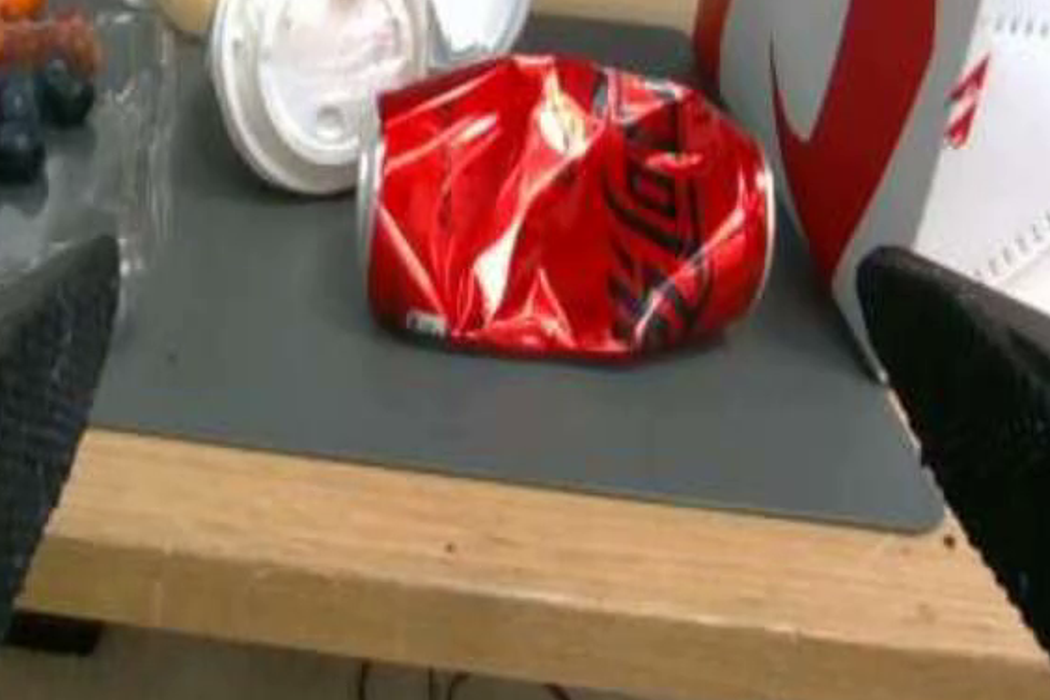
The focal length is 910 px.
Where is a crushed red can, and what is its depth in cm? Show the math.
Pixel: (552, 202)
Endpoints: (358, 192), (773, 221)
Span in pixels = sqrt((773 - 358)^2 + (221 - 192)^2) = 416 px
Real span ≈ 13.5 cm
Depth = focal length * real span / span in pixels = 910 * 13.5 / 416 = 29.5 cm
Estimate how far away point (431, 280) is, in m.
0.30
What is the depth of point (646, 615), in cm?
22.1
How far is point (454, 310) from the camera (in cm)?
29.7
